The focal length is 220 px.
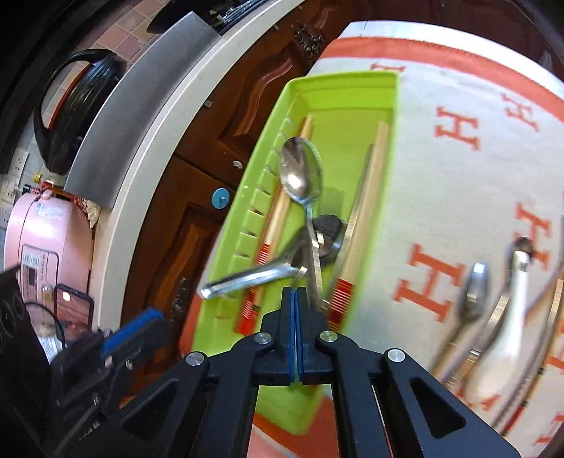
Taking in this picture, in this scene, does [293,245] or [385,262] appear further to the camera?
[293,245]

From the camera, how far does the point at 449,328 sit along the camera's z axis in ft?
0.383

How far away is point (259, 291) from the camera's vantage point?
19.1cm

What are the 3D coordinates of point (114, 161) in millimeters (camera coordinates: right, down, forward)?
(-249, -114, 213)

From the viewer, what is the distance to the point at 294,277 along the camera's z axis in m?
0.178

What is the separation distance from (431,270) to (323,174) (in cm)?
12.5

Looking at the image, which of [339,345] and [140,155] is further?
[140,155]

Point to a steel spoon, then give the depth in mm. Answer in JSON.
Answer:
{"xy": [301, 174], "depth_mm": 179}

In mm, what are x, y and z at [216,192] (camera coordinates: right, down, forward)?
(-126, -83, 345)

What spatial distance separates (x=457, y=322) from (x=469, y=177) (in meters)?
0.116

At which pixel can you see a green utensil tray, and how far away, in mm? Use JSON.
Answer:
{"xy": [338, 92], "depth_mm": 179}

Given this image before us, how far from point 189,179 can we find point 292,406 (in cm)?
31.8

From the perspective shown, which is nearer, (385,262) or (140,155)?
(385,262)

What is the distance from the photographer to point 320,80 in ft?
0.567

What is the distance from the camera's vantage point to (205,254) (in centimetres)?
37.5

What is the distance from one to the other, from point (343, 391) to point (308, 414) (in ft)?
0.284

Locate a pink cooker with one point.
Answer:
(46, 240)

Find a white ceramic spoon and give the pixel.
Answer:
[508,317]

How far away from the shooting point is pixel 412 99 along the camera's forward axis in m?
0.165

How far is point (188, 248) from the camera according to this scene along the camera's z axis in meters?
0.340

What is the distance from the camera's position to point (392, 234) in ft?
0.507
